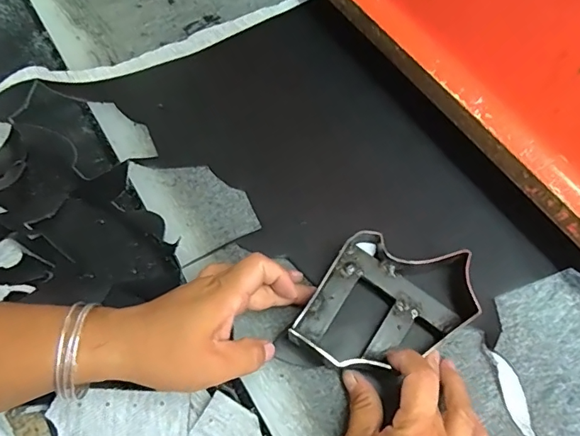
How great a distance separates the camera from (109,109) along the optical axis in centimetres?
45.6

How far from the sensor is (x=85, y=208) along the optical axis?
448mm

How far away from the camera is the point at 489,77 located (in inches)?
14.96

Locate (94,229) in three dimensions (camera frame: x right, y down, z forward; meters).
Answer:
(-0.189, 0.011, 0.441)

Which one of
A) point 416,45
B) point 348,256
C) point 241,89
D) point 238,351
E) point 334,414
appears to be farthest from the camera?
point 241,89

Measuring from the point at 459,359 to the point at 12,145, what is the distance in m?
0.478

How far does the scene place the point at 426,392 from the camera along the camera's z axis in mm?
287

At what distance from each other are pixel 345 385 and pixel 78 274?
0.836 feet

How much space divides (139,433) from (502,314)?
301 mm

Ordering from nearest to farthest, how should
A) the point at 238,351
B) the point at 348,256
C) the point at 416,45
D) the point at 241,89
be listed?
the point at 238,351 < the point at 348,256 < the point at 416,45 < the point at 241,89

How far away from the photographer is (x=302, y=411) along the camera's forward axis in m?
0.341

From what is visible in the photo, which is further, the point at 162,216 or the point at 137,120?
the point at 137,120

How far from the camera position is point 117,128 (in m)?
0.449

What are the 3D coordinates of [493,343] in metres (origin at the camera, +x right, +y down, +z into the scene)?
(0.160, 0.099, 0.360)

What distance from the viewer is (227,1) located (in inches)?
21.32

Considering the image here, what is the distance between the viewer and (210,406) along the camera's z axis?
14.13 inches

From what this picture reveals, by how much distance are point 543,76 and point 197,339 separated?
31.0 cm

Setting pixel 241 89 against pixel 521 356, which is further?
pixel 241 89

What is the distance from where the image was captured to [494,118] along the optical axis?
15.13 inches

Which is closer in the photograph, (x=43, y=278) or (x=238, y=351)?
(x=238, y=351)

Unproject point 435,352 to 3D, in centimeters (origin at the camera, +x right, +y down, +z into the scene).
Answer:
(11.1, 10.3, 35.0)

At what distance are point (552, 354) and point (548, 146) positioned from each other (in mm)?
166

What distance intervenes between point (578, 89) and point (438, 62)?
0.399ft
